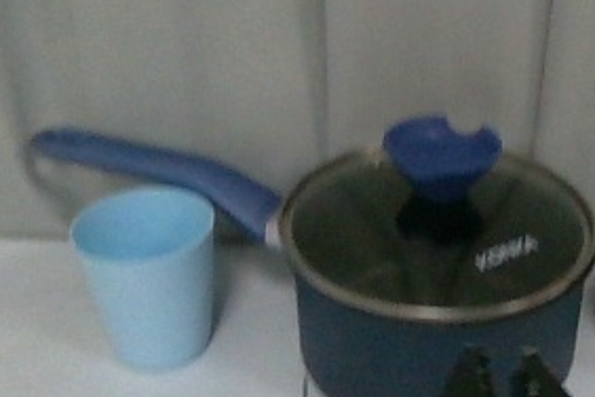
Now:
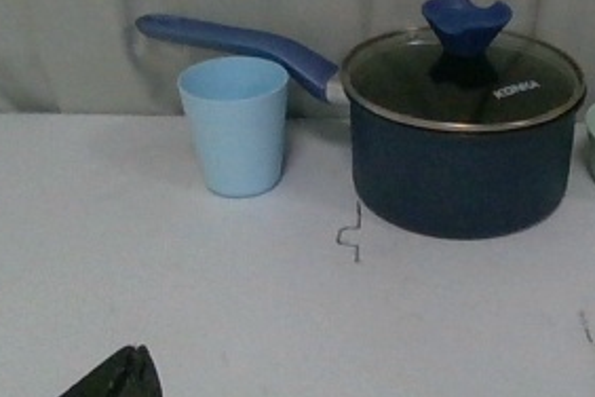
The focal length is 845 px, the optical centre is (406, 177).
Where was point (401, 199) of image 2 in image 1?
[356, 389]
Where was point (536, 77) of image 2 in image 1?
[533, 230]
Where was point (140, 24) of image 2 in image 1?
[38, 142]
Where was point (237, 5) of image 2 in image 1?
[158, 119]
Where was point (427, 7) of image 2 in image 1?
[392, 137]
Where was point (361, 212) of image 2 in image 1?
[308, 394]
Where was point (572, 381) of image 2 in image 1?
out of view
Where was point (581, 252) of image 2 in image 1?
out of view
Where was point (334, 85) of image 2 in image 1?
[274, 230]
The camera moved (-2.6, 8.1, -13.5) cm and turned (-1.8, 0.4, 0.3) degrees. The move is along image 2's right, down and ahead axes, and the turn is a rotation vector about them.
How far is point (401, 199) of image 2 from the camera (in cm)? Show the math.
Match in image 1: (356, 389)
Lens distortion: small
Corrected for the turn = (356, 389) rotated by (1.8, -0.4, -0.3) degrees = (352, 361)
Shift in y = 361 - 199 = 162 px
Pixels from centre = 361 - 177 = 184 px
Depth = (focal length * move down - pixels from centre * move ahead) / shift = (845 * 8.1 - 184 * (-13.5)) / 162 = (6844.5 - (-2484)) / 162 = 9328.5 / 162 = 57.6 cm
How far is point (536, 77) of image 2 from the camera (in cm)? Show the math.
Match in image 1: (533, 230)
Lens distortion: small
Corrected for the turn = (533, 230) rotated by (1.8, -0.4, -0.3) degrees = (527, 203)
Shift in y = 203 - 77 = 126 px
Pixels from centre = 203 - 177 = 26 px
Depth = (focal length * move down - pixels from centre * move ahead) / shift = (845 * 8.1 - 26 * (-13.5)) / 126 = (6844.5 - (-351)) / 126 = 7195.5 / 126 = 57.1 cm
